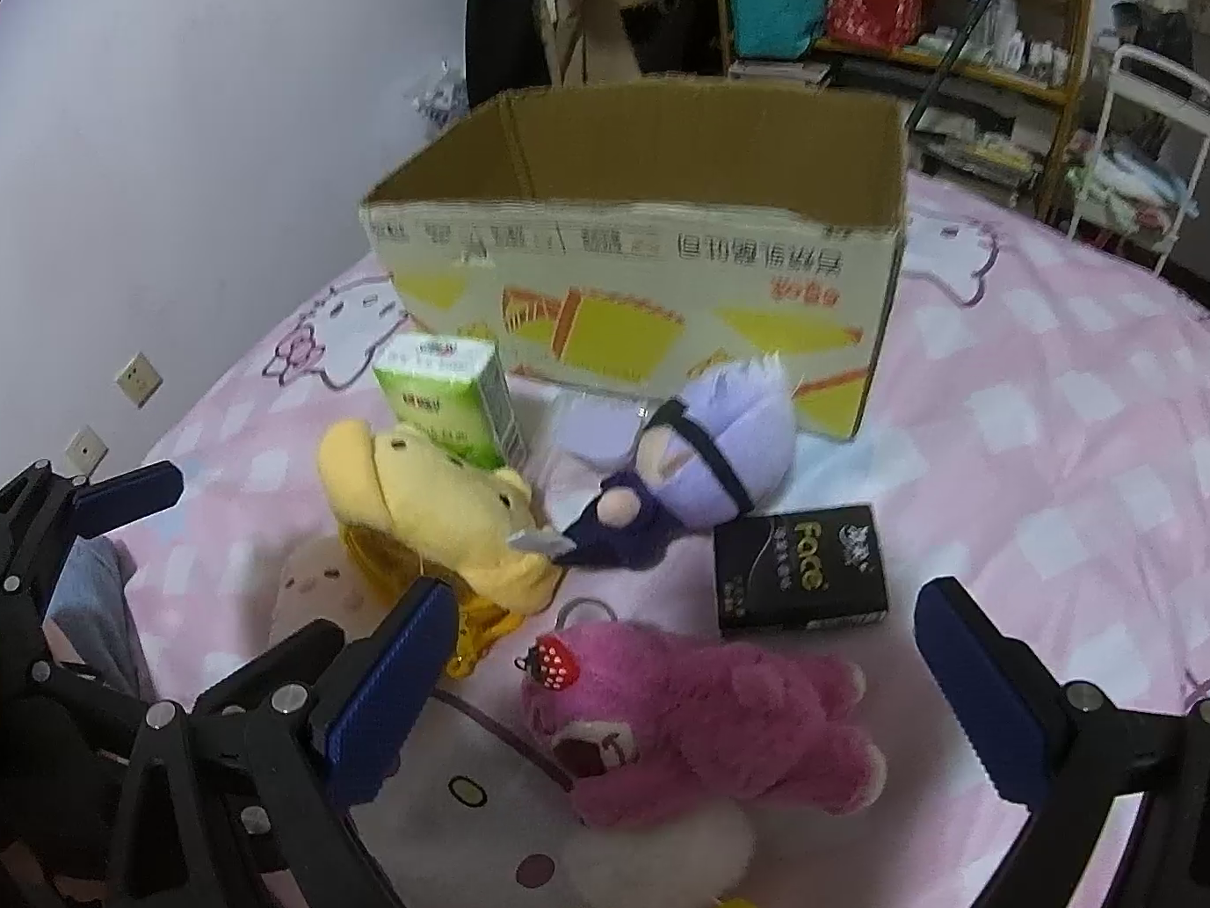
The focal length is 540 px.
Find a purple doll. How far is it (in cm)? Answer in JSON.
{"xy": [716, 446], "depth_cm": 17.6}
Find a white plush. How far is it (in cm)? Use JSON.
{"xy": [668, 871], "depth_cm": 12.0}
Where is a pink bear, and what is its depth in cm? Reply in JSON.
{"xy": [657, 724], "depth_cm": 13.9}
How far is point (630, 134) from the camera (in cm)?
29.2
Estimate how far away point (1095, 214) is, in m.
0.64
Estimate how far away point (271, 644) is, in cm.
15.8
